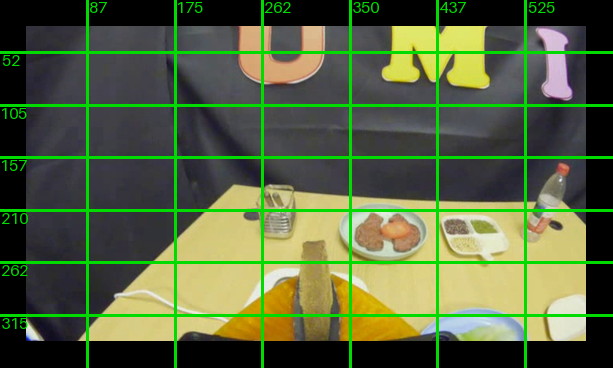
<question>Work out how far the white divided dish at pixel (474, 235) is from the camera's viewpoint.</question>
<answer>49.6 cm</answer>
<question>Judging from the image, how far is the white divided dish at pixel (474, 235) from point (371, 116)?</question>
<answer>48.8 cm</answer>
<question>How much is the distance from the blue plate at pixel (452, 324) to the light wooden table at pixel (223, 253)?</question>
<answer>46.3 cm</answer>
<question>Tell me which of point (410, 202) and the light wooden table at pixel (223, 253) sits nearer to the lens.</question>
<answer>The light wooden table at pixel (223, 253)</answer>
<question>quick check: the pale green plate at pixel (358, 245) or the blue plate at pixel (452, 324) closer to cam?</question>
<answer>The blue plate</answer>
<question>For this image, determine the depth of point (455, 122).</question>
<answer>67.3 cm</answer>
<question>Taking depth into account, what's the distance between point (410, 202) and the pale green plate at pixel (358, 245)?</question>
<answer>26.6 cm</answer>
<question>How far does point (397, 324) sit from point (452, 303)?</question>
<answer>39.2 cm</answer>
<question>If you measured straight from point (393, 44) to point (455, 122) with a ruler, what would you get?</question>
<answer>33.8 cm</answer>
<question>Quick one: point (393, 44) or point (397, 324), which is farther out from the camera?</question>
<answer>Point (393, 44)</answer>
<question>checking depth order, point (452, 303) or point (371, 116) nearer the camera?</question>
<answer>Point (452, 303)</answer>
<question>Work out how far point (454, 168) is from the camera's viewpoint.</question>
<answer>73.5 cm</answer>
